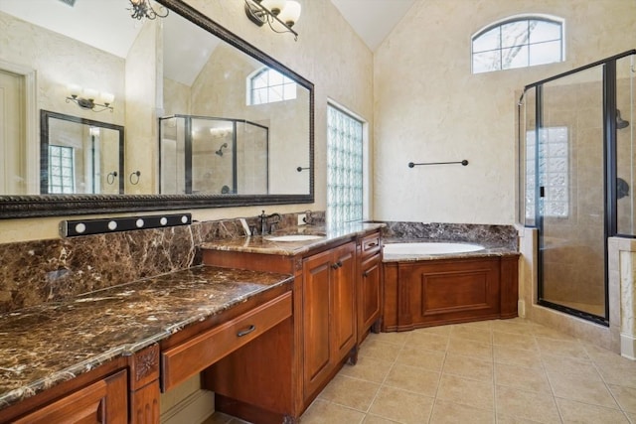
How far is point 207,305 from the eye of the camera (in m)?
1.08

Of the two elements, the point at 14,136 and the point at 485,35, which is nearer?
the point at 14,136

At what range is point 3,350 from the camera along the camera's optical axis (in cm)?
75

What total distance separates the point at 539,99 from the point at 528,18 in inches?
40.4

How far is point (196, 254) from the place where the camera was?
167 cm

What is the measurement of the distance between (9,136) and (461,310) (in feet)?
10.4

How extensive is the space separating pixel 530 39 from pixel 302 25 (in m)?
2.52

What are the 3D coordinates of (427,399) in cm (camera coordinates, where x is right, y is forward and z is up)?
(61, 191, -105)

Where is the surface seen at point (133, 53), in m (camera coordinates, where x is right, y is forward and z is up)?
(-0.74, 1.38, 0.64)

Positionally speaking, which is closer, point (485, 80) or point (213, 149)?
point (213, 149)

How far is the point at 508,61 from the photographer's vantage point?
363 centimetres

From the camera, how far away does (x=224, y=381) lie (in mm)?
1709

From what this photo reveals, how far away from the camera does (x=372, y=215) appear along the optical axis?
4180 mm

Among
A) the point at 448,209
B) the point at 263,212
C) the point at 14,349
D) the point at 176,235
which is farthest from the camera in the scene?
the point at 448,209

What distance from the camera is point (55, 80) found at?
3.66 feet

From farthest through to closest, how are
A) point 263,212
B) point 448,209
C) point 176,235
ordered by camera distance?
point 448,209
point 263,212
point 176,235

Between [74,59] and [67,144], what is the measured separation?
30cm

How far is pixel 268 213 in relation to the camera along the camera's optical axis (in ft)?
7.50

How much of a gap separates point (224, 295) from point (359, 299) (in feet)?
4.25

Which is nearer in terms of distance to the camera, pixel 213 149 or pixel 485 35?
pixel 213 149

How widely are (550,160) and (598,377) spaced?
77.1 inches

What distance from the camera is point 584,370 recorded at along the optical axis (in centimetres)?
219

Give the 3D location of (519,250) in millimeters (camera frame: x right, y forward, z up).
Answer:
(1902, 3225, -366)
